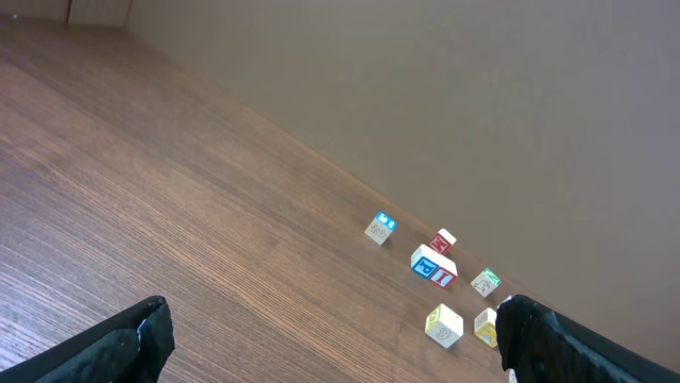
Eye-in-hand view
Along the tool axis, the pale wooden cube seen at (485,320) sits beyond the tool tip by 24.9 centimeters.
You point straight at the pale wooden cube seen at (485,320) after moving 18.3 centimeters right and 26.5 centimeters down.
